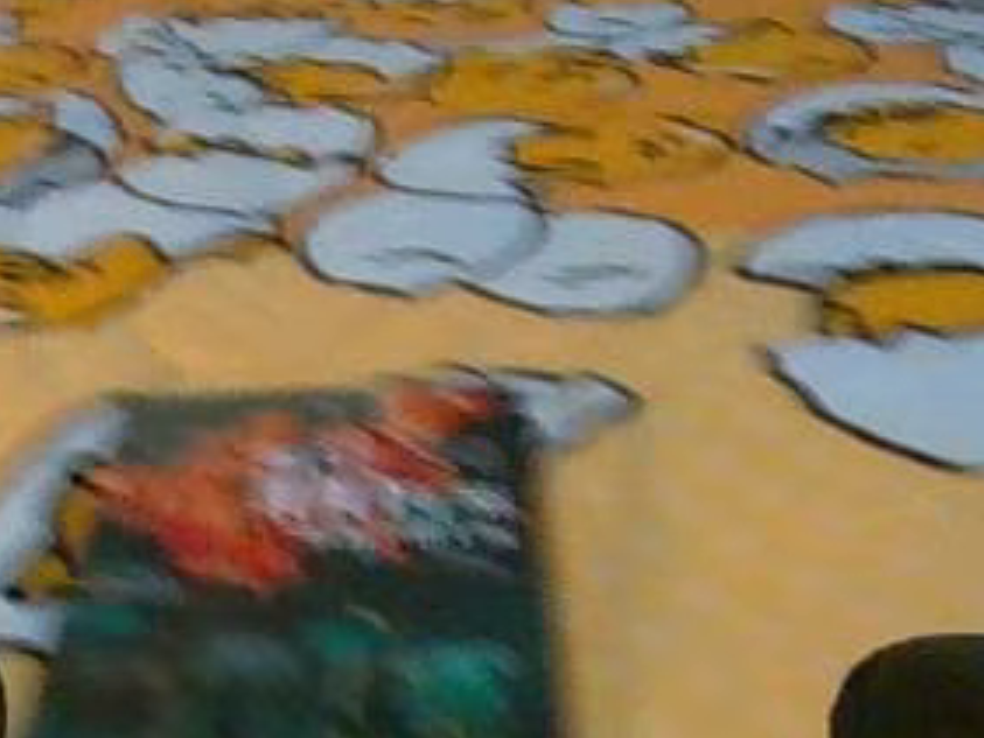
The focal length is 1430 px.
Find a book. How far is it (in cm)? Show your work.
Pixel: (306, 638)
Opposite edges: (71, 604), (544, 612)
Span in the image = √((544 - 71)² + (612 - 604)²) = 473 px
Actual span ≈ 12.9 cm
Depth = focal length · actual span / span in the image = 1430 · 12.9 / 473 = 39.0 cm
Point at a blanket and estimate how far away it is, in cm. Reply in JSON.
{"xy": [898, 323], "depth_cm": 53.5}
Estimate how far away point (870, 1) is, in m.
1.034
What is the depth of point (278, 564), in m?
0.407
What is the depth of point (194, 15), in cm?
107.7
